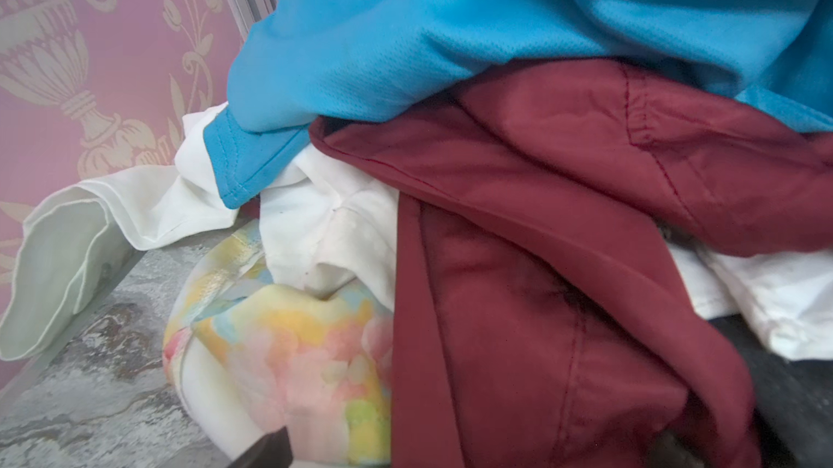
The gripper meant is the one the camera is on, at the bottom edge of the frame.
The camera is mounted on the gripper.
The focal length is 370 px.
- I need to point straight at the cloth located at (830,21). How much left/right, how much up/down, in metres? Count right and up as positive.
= (0.131, 0.094)
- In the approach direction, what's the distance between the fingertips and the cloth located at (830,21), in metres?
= 0.086
